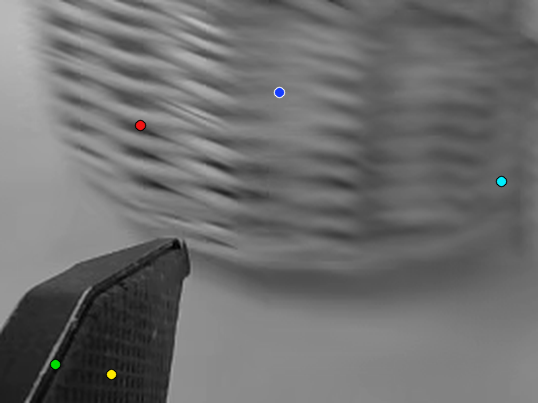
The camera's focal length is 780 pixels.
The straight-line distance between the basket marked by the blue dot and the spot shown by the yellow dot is 0.13 metres.
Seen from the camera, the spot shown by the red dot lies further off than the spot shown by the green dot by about 0.16 metres.
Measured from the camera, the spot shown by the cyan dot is 0.22 metres away.
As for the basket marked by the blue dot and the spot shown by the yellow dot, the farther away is the basket marked by the blue dot.
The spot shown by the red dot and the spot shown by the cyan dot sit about 0.11 metres from each other.
